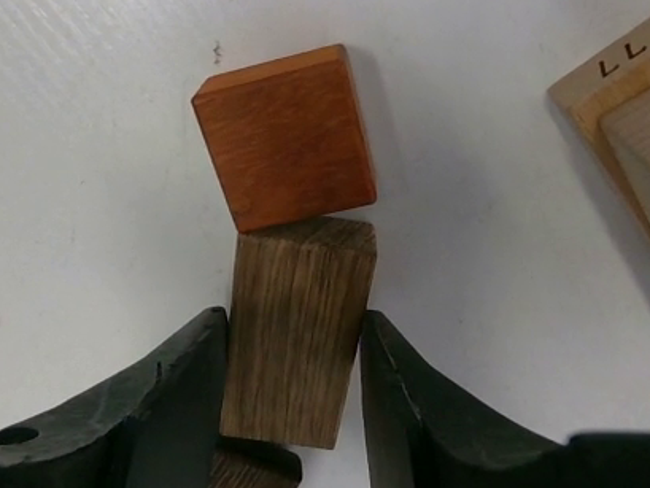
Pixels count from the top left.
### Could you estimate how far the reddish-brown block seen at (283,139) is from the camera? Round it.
5 inches from the camera.

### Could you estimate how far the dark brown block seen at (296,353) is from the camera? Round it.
6 inches from the camera.

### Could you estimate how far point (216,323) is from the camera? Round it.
5 inches from the camera.

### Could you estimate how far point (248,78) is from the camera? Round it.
5 inches from the camera.

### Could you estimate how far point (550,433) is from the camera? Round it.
7 inches from the camera.

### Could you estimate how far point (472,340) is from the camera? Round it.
6 inches from the camera.

